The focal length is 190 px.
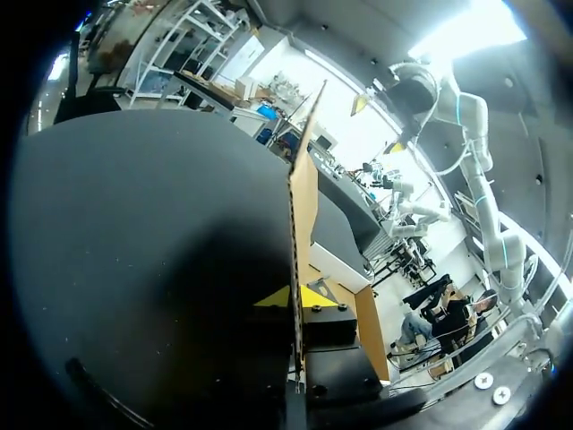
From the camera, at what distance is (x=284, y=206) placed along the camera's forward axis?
1.364 ft

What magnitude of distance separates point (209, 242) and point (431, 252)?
6.19 metres

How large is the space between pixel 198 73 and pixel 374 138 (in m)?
4.09

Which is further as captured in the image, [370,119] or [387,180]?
[370,119]

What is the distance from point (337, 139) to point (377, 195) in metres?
1.67

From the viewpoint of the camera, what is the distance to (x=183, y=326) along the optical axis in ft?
0.38

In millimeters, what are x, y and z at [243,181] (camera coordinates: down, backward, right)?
(-83, -372, -104)

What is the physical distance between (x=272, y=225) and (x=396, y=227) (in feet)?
6.12

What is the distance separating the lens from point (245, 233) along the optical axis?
26.2 centimetres

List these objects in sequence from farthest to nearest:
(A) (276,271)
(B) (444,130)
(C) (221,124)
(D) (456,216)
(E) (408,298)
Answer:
1. (D) (456,216)
2. (B) (444,130)
3. (E) (408,298)
4. (C) (221,124)
5. (A) (276,271)

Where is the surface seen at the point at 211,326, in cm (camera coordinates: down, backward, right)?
(9.2, -13.6, -7.3)

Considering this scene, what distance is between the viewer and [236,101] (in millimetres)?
1076

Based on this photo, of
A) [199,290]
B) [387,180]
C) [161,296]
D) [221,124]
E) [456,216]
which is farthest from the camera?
[456,216]

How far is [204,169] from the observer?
0.30 meters

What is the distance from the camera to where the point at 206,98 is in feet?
3.44

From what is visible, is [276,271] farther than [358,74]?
No

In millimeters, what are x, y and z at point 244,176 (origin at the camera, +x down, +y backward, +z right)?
(-99, -392, -108)

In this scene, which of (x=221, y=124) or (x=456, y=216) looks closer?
(x=221, y=124)

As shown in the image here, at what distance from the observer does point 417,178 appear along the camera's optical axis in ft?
13.79

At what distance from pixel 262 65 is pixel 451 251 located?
7.48 m

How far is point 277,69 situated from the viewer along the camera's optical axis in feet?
11.74

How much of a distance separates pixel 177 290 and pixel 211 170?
0.24m

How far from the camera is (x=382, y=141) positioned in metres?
4.03
